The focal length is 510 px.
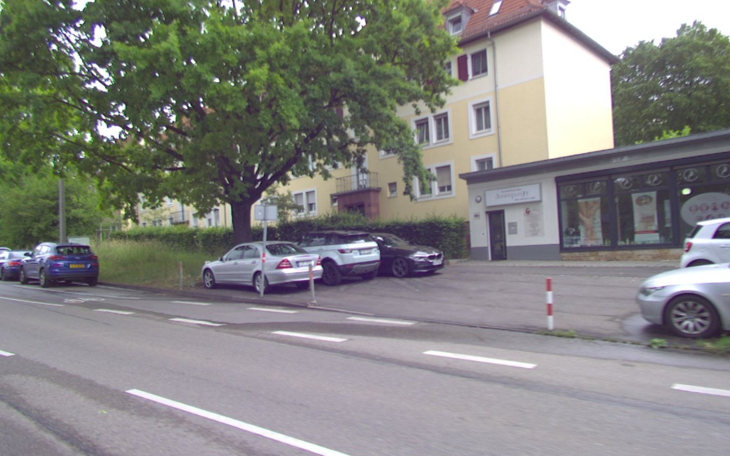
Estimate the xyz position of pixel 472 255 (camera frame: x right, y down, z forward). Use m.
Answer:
(4.82, 1.18, 22.90)

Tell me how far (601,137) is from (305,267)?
71.3ft

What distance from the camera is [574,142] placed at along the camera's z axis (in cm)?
2580

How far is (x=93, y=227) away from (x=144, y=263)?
13.1 m

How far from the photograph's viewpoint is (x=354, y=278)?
15394 millimetres

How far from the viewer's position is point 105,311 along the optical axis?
12.6 meters

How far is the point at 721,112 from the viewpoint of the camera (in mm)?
35203

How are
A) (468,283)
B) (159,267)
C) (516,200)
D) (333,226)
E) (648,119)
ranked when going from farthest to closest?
1. (648,119)
2. (333,226)
3. (159,267)
4. (516,200)
5. (468,283)

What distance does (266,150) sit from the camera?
19.1 meters

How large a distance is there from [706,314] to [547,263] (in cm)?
1327

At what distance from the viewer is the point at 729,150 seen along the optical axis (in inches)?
645

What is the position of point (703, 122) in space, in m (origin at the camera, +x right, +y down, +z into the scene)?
(23.89, -7.24, 36.33)

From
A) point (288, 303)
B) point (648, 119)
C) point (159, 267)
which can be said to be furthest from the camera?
point (648, 119)

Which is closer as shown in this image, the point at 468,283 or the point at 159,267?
the point at 468,283

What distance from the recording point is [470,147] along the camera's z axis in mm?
26398

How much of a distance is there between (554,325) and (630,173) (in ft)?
39.0

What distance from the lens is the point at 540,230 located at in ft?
68.1

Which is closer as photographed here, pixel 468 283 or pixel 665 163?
pixel 468 283

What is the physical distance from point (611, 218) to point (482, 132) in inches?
356

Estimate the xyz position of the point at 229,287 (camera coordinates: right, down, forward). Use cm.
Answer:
(-402, 174, 1512)

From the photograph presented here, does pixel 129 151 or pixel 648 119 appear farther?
pixel 648 119

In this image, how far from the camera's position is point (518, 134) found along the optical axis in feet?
80.6

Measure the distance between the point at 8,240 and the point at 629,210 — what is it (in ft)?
129
